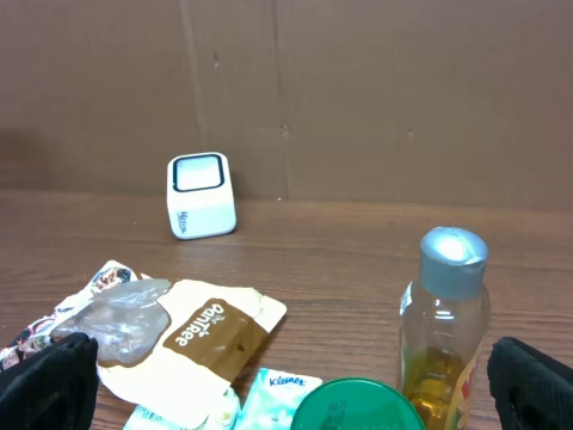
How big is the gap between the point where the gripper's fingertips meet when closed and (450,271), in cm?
11.0

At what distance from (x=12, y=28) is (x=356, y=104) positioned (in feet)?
1.95

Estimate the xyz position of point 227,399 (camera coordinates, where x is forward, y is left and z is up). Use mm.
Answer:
(271, 41, -128)

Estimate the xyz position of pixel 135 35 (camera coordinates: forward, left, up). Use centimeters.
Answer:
(61.1, 23.5, 28.1)

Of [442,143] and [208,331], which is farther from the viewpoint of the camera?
[442,143]

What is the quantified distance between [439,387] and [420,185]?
428mm

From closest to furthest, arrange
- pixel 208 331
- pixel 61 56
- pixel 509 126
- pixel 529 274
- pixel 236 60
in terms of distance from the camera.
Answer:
pixel 208 331 < pixel 529 274 < pixel 509 126 < pixel 236 60 < pixel 61 56

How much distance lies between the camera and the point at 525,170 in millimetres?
533

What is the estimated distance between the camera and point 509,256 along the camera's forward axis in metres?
0.45

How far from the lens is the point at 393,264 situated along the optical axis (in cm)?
45.4

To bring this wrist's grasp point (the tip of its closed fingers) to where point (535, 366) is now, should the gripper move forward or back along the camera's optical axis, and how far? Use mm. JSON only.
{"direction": "back", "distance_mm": 21}

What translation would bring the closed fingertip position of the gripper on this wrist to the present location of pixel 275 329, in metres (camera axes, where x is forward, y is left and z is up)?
(0.277, 0.015, -0.075)

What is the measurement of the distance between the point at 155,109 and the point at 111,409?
487mm

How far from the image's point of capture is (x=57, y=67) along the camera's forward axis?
0.68 metres

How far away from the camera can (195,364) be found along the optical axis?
0.946 feet

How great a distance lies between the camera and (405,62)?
51.9 centimetres

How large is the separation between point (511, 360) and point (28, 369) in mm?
99

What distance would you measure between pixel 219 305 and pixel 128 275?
146 mm

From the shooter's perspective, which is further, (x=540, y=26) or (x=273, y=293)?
(x=540, y=26)

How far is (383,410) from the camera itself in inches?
7.40

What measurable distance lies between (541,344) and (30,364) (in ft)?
1.23

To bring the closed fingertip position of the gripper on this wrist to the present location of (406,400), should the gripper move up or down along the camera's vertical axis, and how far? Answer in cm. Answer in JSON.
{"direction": "down", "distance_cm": 6.1}

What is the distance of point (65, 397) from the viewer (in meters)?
0.09

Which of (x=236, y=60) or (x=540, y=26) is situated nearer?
(x=540, y=26)

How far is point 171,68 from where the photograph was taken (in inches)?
24.35

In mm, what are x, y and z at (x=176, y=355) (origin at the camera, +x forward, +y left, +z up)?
(295, 83, -105)

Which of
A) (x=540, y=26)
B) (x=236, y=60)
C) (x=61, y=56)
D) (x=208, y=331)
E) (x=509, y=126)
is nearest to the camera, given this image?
(x=208, y=331)
